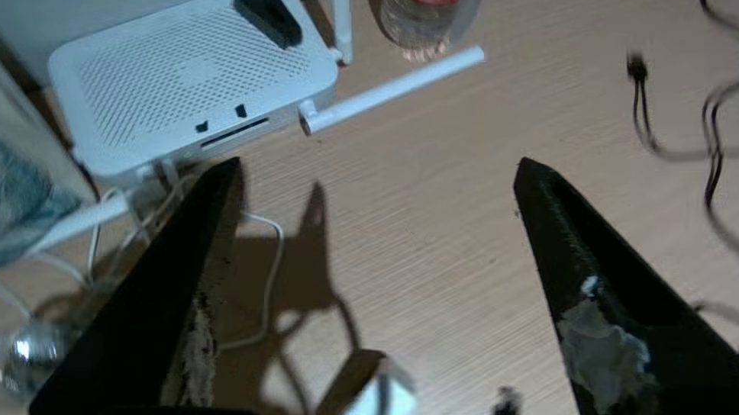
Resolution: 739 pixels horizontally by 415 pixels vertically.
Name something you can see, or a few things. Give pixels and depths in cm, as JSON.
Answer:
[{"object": "adapter", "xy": [368, 403], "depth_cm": 34.2}]

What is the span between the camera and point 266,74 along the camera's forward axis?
389 millimetres

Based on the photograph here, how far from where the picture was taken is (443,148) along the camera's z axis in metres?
0.425

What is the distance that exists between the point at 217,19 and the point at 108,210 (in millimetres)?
174

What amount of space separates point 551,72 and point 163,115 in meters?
0.341

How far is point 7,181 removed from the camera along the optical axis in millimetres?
280

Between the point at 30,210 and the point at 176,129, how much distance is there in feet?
0.367

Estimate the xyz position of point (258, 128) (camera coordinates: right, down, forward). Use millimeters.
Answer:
(-90, -64, 395)

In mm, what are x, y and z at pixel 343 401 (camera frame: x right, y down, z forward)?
(-19, 135, 348)

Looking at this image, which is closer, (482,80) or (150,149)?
(150,149)

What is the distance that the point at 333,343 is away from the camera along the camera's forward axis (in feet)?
1.185

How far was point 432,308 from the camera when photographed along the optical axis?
0.376 metres

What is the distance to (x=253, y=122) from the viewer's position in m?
0.380

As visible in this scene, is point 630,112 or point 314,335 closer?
point 314,335

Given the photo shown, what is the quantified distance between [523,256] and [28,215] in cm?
35.1

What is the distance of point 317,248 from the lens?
1.260ft

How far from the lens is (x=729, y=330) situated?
0.394 meters
